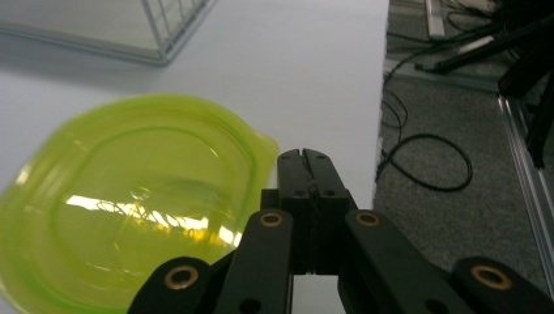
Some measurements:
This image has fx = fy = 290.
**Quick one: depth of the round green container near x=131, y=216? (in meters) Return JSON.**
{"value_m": 0.164}

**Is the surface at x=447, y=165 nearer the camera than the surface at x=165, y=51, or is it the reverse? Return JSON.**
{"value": "surface at x=165, y=51"}

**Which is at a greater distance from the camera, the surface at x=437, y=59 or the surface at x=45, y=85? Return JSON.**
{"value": "surface at x=437, y=59"}

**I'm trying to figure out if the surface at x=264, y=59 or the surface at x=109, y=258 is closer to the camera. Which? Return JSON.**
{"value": "surface at x=109, y=258"}

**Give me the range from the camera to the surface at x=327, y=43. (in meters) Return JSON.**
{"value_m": 0.279}

